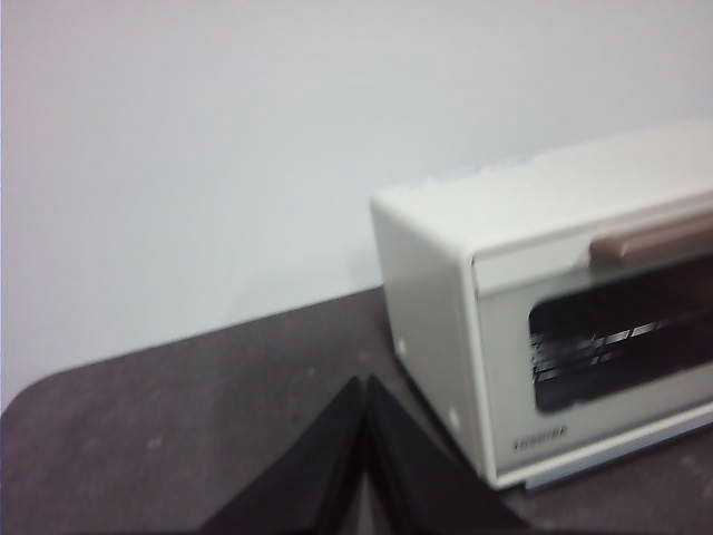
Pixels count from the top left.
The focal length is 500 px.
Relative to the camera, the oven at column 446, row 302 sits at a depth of 0.327 meters.
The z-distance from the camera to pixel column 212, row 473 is 0.457 meters.
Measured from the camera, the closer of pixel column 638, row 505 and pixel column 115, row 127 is pixel column 638, row 505.
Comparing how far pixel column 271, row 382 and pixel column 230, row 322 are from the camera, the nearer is pixel column 271, row 382.
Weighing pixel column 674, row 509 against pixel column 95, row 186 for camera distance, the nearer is pixel column 674, row 509.
